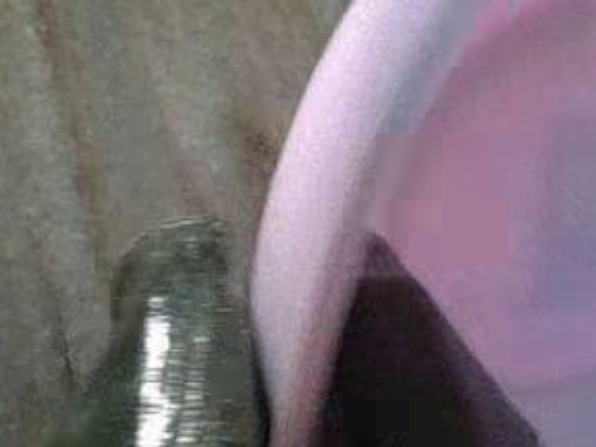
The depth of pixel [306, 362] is 2.7in.
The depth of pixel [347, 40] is 3.1in.
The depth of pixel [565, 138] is 5.2in.
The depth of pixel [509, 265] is 5.3in.
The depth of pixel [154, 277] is 3.1in.
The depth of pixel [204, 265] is 3.2in.
